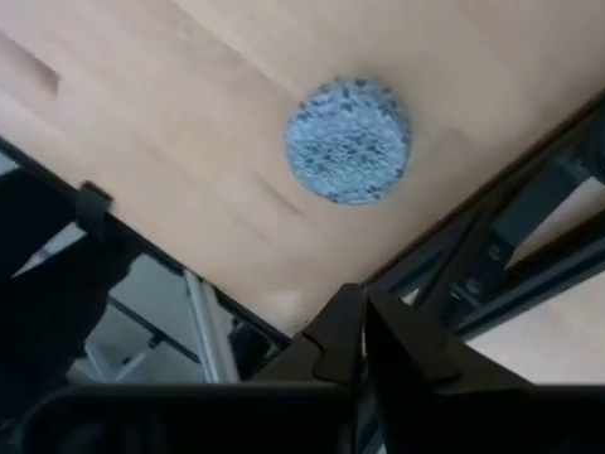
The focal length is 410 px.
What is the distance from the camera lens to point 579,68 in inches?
7.12

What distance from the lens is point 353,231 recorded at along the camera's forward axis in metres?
0.286

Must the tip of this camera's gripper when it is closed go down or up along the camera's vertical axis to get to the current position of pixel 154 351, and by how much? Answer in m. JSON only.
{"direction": "down", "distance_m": 0.440}

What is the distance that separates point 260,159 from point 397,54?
113mm

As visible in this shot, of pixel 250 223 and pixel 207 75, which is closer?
pixel 207 75

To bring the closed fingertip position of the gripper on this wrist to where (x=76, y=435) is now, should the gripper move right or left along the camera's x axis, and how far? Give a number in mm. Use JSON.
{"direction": "left", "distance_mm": 36}

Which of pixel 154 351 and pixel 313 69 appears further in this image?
pixel 154 351

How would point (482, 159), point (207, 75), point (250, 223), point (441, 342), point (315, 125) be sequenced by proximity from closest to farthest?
point (441, 342), point (315, 125), point (482, 159), point (207, 75), point (250, 223)

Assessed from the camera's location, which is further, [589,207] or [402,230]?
[402,230]

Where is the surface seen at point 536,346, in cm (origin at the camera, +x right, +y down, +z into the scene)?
(16.6, 8.4, 27.9)

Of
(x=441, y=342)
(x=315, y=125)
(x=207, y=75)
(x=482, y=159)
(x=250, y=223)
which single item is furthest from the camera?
(x=250, y=223)

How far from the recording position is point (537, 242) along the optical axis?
235mm

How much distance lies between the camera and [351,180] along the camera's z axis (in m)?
0.207

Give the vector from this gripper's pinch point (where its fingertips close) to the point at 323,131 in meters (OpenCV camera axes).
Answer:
(-0.005, -0.065, 0.088)

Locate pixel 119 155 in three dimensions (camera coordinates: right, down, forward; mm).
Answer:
(-143, -56, 324)

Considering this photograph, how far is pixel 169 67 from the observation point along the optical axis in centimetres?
25.9

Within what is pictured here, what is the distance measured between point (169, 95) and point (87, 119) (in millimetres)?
84

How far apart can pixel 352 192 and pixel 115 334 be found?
1594 mm

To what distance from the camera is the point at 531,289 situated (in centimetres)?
23.6

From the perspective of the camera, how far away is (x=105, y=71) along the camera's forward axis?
0.279 metres

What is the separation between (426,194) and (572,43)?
0.105 m

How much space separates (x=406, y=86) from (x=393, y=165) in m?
0.050

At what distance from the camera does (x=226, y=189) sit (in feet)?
1.002

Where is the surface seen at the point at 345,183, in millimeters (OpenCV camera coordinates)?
(23, -22, 208)

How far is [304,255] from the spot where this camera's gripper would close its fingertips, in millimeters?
210

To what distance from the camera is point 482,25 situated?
18.5 cm

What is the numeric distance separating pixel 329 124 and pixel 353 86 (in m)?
0.021
